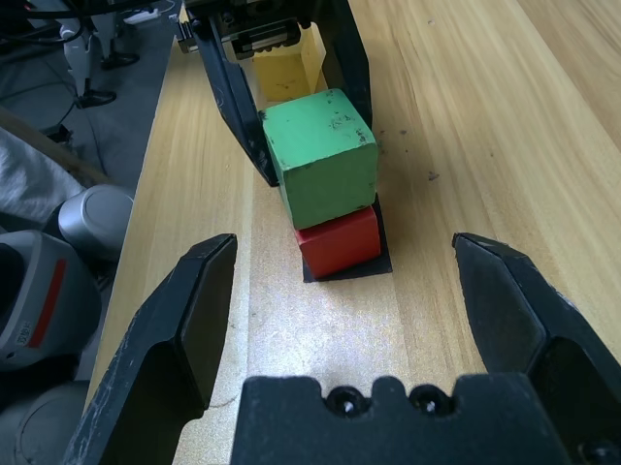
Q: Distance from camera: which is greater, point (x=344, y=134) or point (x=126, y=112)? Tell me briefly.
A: When point (x=344, y=134) and point (x=126, y=112) are compared by camera distance, the farther is point (x=126, y=112).
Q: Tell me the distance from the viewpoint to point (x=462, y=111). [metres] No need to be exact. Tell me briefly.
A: Point (x=462, y=111) appears at a camera distance of 0.26 m.
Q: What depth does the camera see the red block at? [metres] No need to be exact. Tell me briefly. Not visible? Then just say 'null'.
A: The camera sees the red block at a depth of 0.19 m.
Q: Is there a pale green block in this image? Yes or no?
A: yes
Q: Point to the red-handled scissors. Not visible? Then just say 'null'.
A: null
